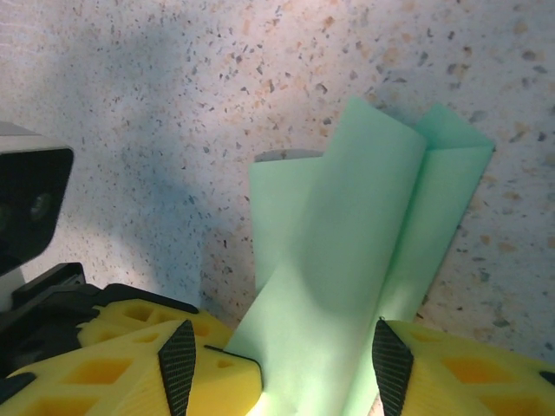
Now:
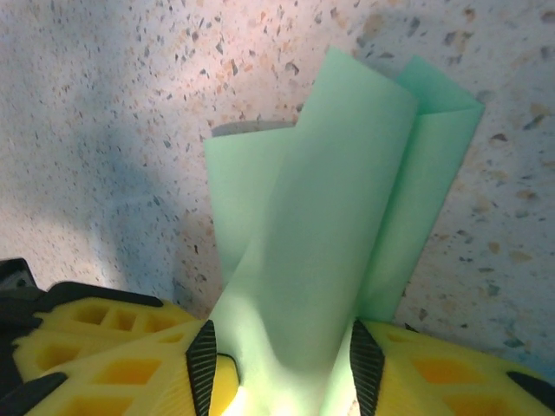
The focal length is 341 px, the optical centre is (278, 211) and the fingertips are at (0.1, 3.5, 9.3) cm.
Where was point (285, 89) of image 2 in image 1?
[314, 105]
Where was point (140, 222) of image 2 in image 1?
[173, 219]
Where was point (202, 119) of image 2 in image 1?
[240, 128]
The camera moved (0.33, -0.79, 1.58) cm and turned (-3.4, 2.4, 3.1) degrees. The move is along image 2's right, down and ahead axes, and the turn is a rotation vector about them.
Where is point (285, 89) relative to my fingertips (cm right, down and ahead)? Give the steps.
In image 1: (314, 105)
Lens distortion: small
Corrected for the turn = (314, 105) rotated by (3.4, -2.4, -3.1) degrees = (294, 81)
Shift in x = 294 − 285 = 9 px, too small to triangulate
Depth ≈ 9.3 cm
Right of the camera = (x − centre x) × depth ÷ focal length = (285 − 278) × 9.3 ÷ 341 = 0.2 cm
Down from the camera = (y − centre y) × depth ÷ focal length = (89 − 211) × 9.3 ÷ 341 = -3.3 cm
From the fingertips = (right, down, depth) − fingertips = (0.2, -3.3, 9.3) − (0.1, 3.5, 9.3) = (0.1, -6.8, 0.0) cm
Would closing now pinch that exact spot? no
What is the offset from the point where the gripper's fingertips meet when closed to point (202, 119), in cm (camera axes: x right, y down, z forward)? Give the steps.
In image 1: (240, 128)
Lens distortion: small
Corrected for the turn = (240, 128) rotated by (3.4, -2.4, -3.1) degrees = (220, 108)
Shift in x = 220 − 202 = 18 px
Pixels from centre = 220 − 278 = -58 px
Depth = (focal length × move right − pixels from centre × move ahead) ÷ shift = (341 × 0.33 − (-58) × 1.58) ÷ 18 = (112.53 − (-91.64)) ÷ 18 = 204.17 ÷ 18 = 11.3 cm
Right of the camera = (x − centre x) × depth ÷ focal length = (202 − 278) × 11.3 ÷ 341 = -2.5 cm
Down from the camera = (y − centre y) × depth ÷ focal length = (119 − 211) × 11.3 ÷ 341 = -3.0 cm
From the fingertips = (right, down, depth) − fingertips = (-2.5, -3.0, 11.3) − (0.1, 3.5, 9.3) = (-2.6, -6.5, 2.0) cm
Would closing now pinch that exact spot? no
